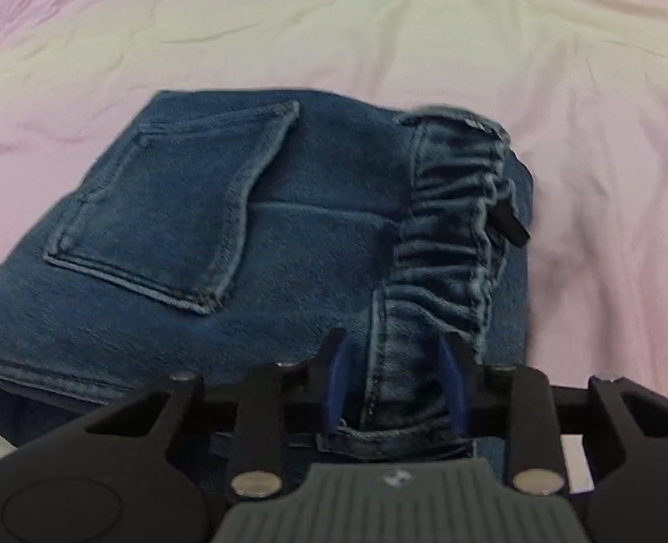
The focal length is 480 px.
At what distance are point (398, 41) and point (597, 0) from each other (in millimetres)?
226

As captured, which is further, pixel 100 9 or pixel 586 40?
pixel 100 9

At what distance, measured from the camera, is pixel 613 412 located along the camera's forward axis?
0.069 metres

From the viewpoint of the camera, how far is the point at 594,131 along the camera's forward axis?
302 mm

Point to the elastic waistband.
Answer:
(450, 211)

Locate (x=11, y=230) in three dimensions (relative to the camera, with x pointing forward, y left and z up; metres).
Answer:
(0.353, 0.292, 0.028)

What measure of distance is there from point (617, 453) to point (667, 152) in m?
0.311

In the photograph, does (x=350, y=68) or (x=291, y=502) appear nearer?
(x=291, y=502)

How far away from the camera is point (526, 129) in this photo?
318 mm

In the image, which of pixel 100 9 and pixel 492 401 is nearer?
pixel 492 401

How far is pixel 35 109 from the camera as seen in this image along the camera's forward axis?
471mm

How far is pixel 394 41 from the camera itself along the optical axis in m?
0.401

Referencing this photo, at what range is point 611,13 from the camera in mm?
371

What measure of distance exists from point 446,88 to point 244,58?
0.205m

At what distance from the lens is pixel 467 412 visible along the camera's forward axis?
0.280ft

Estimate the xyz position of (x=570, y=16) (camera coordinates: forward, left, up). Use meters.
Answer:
(0.379, -0.229, 0.252)

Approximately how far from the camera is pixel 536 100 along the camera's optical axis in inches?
13.06

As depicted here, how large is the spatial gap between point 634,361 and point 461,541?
21.2 cm
